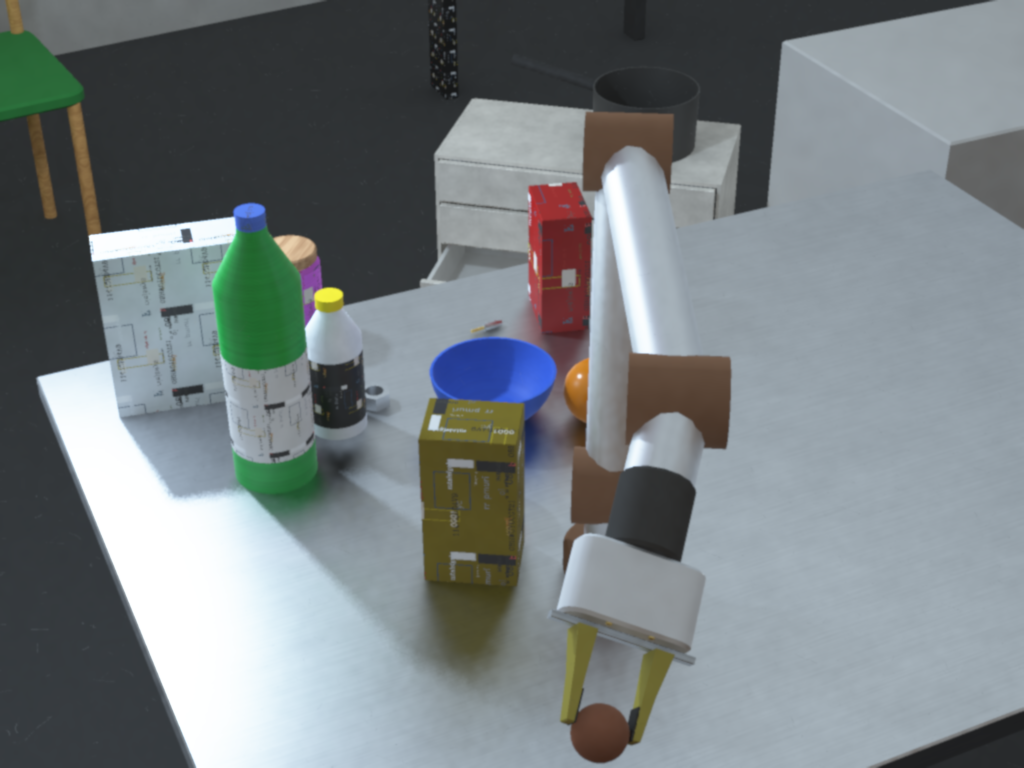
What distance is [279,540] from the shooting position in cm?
164.0

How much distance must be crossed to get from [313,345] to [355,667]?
39.2 centimetres

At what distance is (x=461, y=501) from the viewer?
1528 millimetres

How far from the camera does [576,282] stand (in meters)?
1.938

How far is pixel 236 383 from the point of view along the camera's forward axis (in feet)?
5.371

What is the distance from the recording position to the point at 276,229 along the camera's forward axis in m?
3.795

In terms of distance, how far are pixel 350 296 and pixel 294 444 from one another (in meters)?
1.874

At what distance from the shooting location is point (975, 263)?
211.1cm

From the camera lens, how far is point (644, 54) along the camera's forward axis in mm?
4681

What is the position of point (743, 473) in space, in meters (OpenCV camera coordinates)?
(0.247, 0.096, 1.731)

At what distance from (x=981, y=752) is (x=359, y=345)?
1.235 m

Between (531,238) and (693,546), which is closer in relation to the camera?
(693,546)

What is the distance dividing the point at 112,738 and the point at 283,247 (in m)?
0.933

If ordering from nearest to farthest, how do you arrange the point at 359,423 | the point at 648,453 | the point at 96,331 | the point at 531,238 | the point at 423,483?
the point at 648,453 → the point at 423,483 → the point at 359,423 → the point at 531,238 → the point at 96,331

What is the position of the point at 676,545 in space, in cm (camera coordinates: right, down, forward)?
(12.3, 12.1, 121.0)

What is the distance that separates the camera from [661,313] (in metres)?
1.303

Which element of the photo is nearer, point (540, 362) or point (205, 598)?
point (205, 598)

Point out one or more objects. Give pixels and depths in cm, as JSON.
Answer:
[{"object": "ball", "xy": [600, 733], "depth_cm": 115.0}, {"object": "bottle", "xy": [336, 369], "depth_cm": 173.6}]
